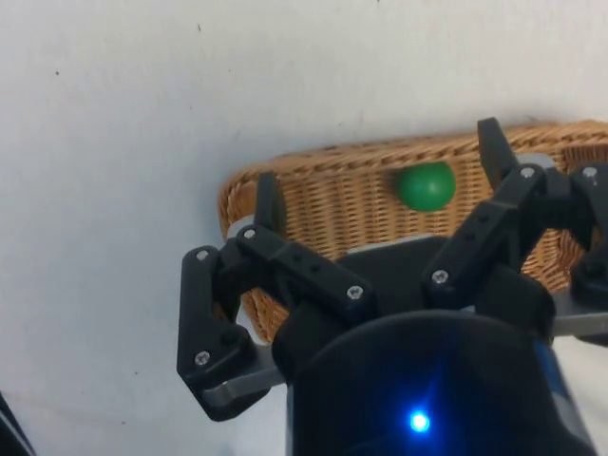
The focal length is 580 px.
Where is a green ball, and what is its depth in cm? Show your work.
Location: (425, 185)
Edge pixels: (396, 187), (455, 187)
Apparent span = 455 - 396 = 59 px
Actual span ≈ 4.3 cm
Distance from the camera = focal length × actual span / apparent span = 580 × 4.3 / 59 = 42.3 cm
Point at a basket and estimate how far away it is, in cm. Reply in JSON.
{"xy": [343, 204], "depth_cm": 47.7}
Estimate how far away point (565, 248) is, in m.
0.498
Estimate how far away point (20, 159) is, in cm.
47.5
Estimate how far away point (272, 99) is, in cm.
44.0
